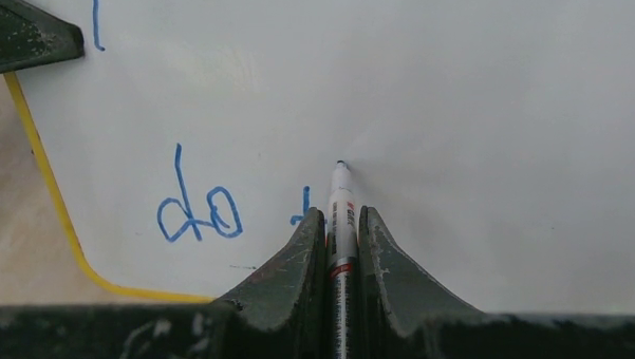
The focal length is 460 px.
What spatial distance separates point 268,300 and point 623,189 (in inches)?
6.34

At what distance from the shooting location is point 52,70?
221 millimetres

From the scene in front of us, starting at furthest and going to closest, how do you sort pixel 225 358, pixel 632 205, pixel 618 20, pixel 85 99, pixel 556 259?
pixel 85 99 → pixel 556 259 → pixel 632 205 → pixel 618 20 → pixel 225 358

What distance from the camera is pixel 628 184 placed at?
16.9cm

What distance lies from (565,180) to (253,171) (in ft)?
0.446

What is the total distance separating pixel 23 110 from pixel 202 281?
0.409 feet

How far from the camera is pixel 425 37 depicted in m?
0.166

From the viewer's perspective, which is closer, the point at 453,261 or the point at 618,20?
the point at 618,20

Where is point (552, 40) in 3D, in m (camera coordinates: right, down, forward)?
(0.084, -0.049, 0.153)

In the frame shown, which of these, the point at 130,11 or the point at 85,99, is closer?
the point at 130,11

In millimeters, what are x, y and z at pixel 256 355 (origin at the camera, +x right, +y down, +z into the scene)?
(-5, 14, 37)

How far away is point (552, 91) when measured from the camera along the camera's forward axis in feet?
0.528

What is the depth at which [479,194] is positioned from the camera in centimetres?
19.0

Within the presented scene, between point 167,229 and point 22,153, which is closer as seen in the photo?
point 167,229

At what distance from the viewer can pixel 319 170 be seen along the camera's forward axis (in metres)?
0.207

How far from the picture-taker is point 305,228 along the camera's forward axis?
0.383 ft

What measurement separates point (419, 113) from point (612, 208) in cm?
8.7

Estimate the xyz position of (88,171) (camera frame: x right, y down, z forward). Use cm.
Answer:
(-11.7, -0.5, 24.6)

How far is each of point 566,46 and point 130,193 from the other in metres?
0.213

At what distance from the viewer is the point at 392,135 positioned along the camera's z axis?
188 millimetres

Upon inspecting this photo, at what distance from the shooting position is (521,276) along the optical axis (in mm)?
202

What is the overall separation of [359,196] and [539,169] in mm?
77

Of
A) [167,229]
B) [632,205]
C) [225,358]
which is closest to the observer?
[225,358]
